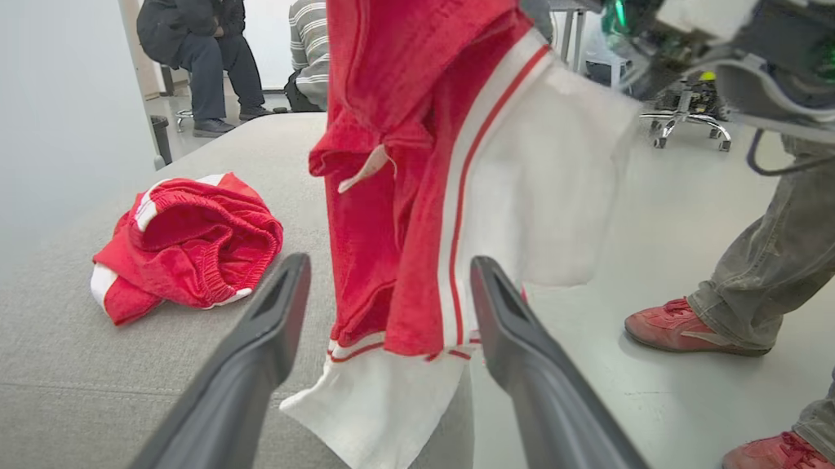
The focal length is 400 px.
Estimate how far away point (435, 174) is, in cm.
16.1
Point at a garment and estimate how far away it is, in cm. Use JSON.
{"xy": [789, 252], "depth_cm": 64.0}
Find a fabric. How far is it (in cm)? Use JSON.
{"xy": [194, 245], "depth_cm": 36.6}
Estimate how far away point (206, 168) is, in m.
0.68
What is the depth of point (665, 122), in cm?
234.0
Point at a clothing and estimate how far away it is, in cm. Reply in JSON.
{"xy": [310, 58], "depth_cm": 186.3}
